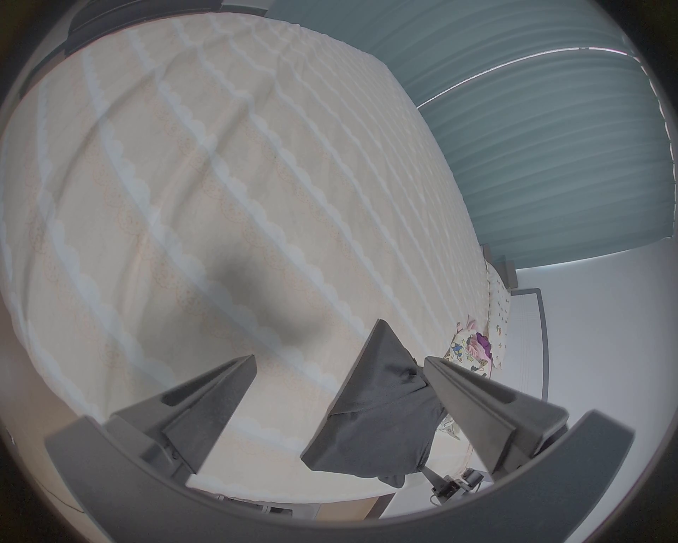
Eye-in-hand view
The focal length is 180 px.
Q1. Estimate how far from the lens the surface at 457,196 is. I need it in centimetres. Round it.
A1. approximately 84 cm

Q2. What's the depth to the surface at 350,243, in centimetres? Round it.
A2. approximately 23 cm

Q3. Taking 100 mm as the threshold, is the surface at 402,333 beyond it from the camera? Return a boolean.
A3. true

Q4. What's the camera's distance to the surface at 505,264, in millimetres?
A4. approximately 1391 mm

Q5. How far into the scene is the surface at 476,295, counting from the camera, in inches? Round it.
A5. approximately 31 in

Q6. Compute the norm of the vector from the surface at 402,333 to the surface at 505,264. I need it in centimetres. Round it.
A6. approximately 189 cm

